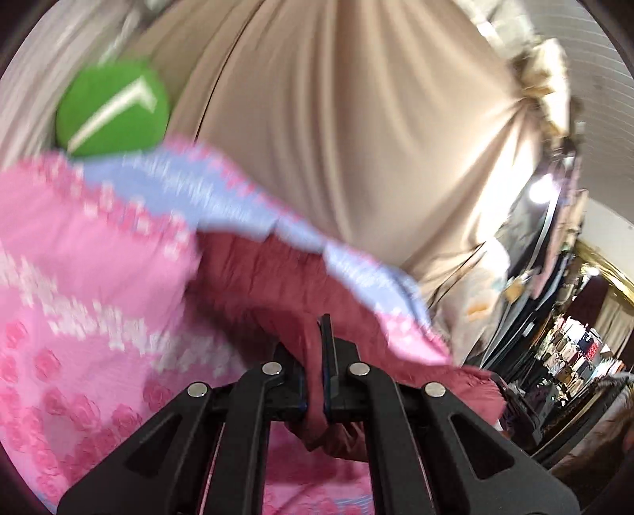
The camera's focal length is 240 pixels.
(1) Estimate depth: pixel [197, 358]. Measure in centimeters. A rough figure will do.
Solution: approx. 28 cm
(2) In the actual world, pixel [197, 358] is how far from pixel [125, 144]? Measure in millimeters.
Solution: approx. 564 mm
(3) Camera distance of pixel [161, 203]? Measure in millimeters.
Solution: approx. 480 mm
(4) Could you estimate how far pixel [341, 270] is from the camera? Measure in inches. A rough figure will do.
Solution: approx. 33 in
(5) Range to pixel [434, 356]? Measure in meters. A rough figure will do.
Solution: approx. 0.81 m
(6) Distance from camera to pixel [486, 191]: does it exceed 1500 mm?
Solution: no
